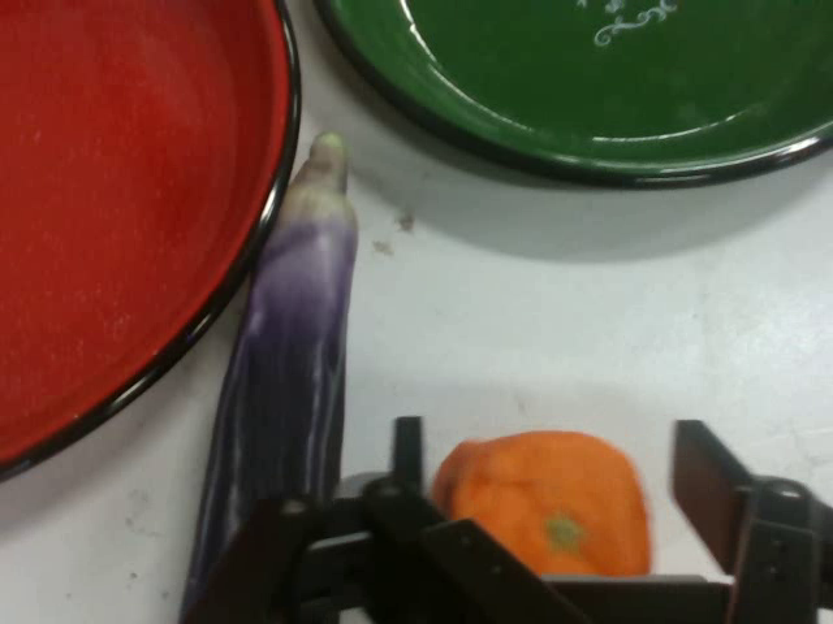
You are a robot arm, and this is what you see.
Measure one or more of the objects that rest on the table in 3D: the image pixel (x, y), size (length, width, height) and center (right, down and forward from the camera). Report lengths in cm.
1. purple eggplant: [279, 428], [12.9, 3.1, 3.5], [-3.4, 1.3, 22.5] cm

